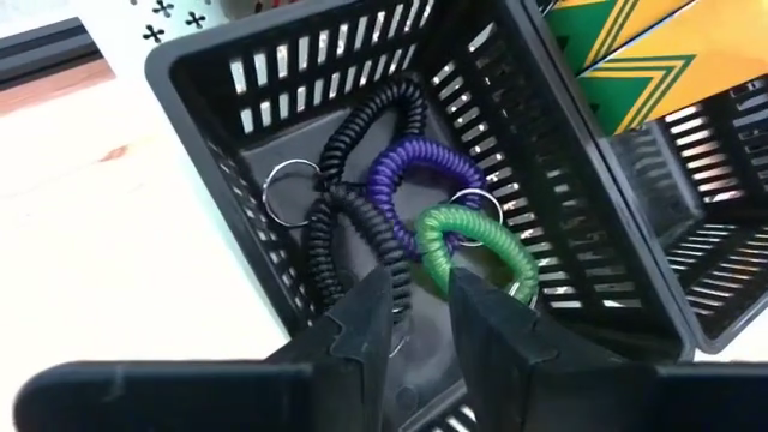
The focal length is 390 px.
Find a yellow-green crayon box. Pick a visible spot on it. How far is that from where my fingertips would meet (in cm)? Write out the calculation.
Where the fingertips would meet: pixel (423, 287), depth ≈ 11.0 cm
Yellow-green crayon box: pixel (702, 53), depth ≈ 11.3 cm
Forward = object depth − fingertip depth = 11.3 − 11.0 = 0.3 cm
Right of the fingertips ≈ 8.2 cm
Down from the fingertips ≈ -6.8 cm
Total distance = √(forward² + right² + down²) = √(0.3² + 8.2² + (-6.8)²) = 10.7 cm
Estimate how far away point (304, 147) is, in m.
0.161
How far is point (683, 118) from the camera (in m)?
0.207
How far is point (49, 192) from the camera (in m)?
0.255
